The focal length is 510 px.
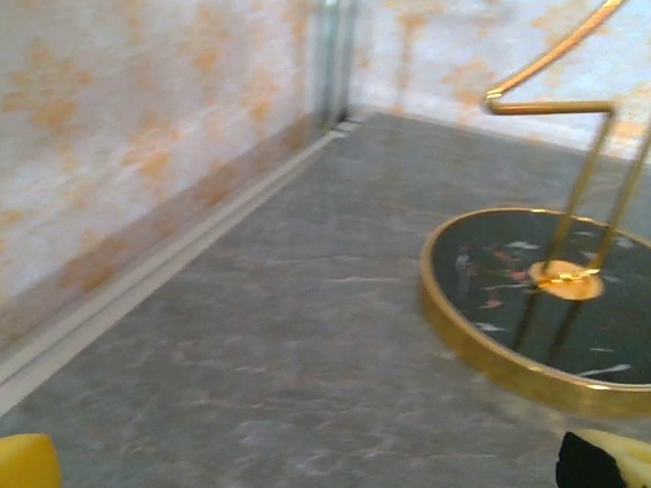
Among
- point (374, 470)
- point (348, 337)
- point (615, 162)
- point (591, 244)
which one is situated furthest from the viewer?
point (615, 162)

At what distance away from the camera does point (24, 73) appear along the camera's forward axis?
27.3cm

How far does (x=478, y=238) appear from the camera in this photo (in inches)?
12.56

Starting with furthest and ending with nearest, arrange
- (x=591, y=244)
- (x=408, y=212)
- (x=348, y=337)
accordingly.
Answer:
(x=408, y=212)
(x=591, y=244)
(x=348, y=337)

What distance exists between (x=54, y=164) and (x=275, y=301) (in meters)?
0.16

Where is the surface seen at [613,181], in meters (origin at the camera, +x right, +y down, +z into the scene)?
(0.239, -0.052, 0.441)

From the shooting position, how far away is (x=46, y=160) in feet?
0.98

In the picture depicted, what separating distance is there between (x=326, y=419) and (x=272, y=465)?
0.03 metres

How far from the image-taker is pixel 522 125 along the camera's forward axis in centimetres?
51.3

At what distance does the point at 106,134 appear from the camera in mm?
336

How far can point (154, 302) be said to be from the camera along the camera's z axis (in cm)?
28.4

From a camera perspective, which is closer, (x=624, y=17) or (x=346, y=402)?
(x=346, y=402)

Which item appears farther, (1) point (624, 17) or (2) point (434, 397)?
(1) point (624, 17)

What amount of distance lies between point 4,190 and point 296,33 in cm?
32.1

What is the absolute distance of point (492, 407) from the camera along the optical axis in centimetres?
23.7

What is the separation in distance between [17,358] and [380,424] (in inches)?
7.15

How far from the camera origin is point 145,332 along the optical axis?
0.865ft

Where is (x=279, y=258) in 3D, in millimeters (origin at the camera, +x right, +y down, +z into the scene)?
(-30, 9, 326)

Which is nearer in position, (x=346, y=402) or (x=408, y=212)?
(x=346, y=402)

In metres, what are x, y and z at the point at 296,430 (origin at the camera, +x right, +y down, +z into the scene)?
(-0.013, 0.082, 0.220)

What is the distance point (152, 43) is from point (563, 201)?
324 millimetres

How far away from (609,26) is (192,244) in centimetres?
39.3

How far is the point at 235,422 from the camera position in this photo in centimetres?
22.1
